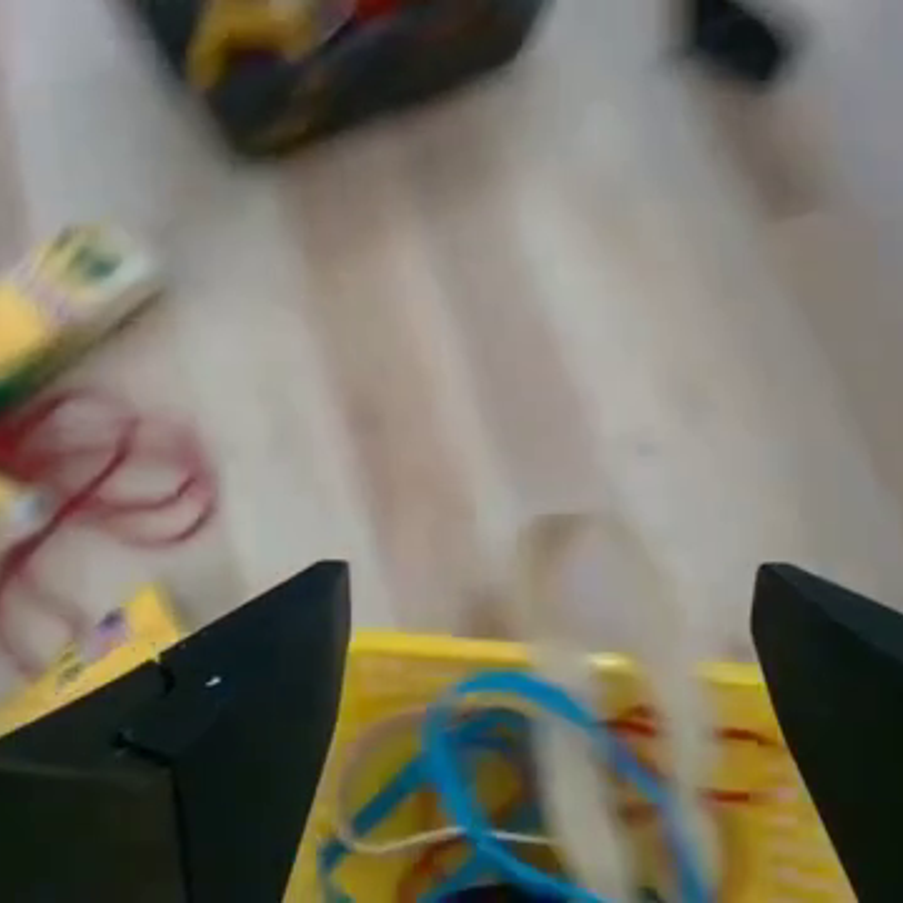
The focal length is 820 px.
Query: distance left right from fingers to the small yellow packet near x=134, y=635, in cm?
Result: 10.5 cm to the left.
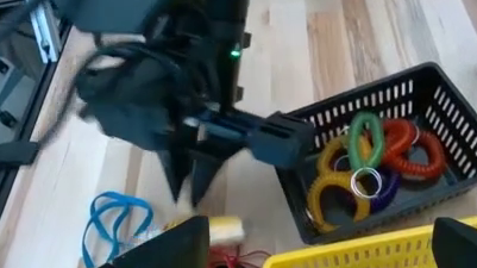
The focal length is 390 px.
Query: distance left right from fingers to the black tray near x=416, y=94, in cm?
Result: 10.3 cm to the right.
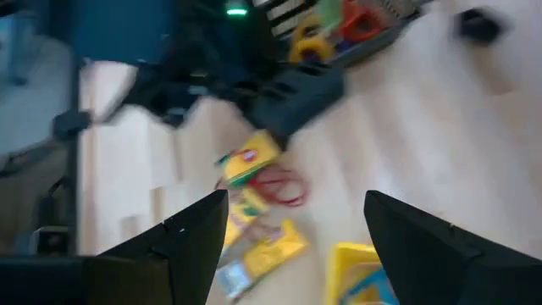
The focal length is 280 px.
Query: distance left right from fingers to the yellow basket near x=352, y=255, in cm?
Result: 6.0 cm to the right.
